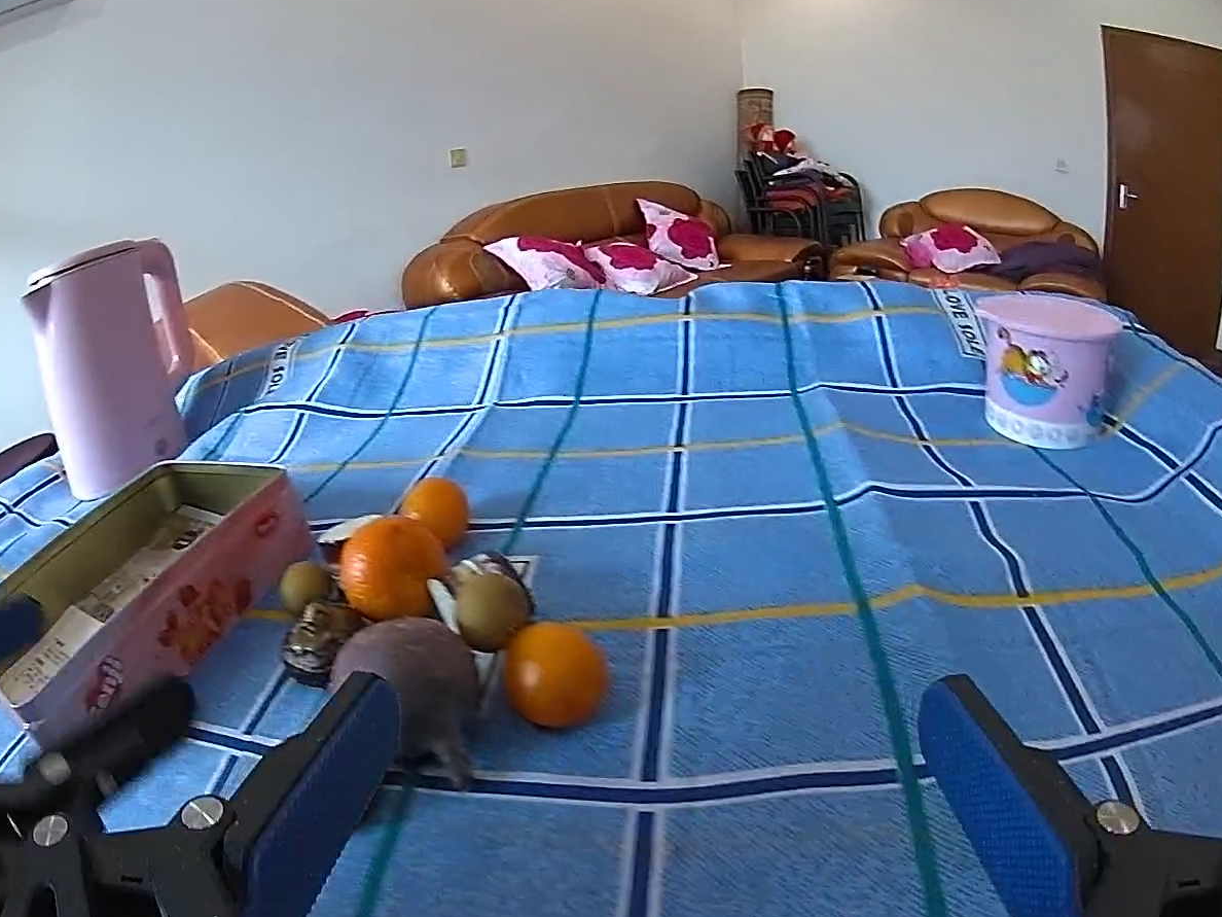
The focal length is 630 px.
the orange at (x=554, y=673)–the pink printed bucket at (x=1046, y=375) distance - 332mm
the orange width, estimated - 35mm
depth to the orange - 194mm
